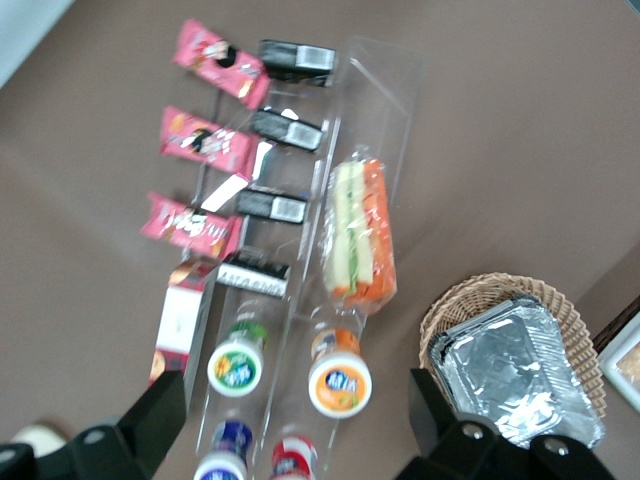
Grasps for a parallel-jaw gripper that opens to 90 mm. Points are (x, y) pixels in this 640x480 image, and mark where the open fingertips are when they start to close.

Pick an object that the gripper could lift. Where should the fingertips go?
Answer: [[258, 58], [340, 67]]

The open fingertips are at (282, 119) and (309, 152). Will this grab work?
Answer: No

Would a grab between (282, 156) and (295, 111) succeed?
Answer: Yes

